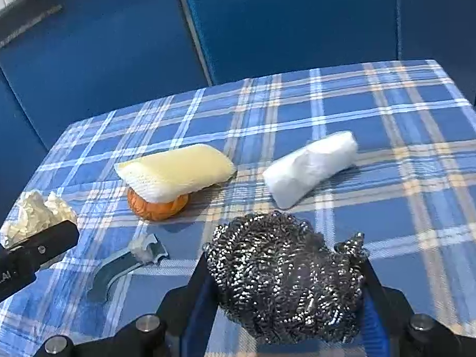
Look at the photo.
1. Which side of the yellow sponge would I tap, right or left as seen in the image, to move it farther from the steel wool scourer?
right
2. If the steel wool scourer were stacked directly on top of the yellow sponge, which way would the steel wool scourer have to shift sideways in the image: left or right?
left
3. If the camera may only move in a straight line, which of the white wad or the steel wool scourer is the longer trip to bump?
the white wad
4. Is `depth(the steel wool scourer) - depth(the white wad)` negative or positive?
negative
